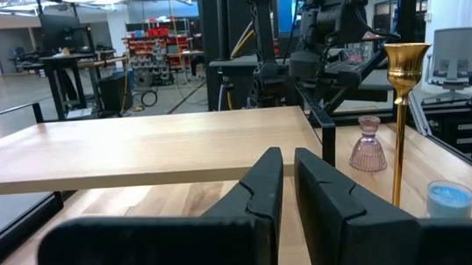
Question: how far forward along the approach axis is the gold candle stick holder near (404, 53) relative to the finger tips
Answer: Looks like 14.1 cm.

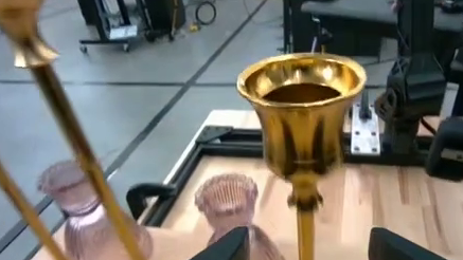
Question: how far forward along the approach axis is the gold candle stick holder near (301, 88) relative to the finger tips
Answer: Looks like 1.4 cm.

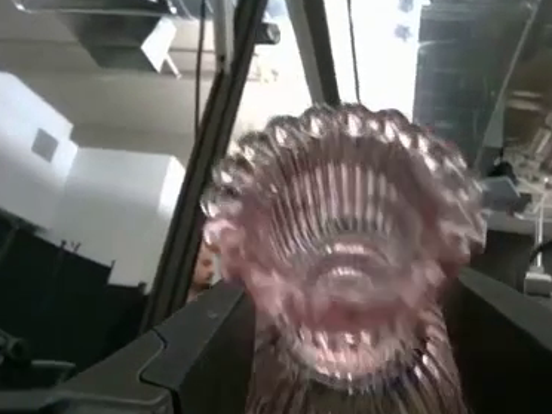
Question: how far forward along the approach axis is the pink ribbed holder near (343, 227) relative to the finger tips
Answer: Looks like 0.5 cm.

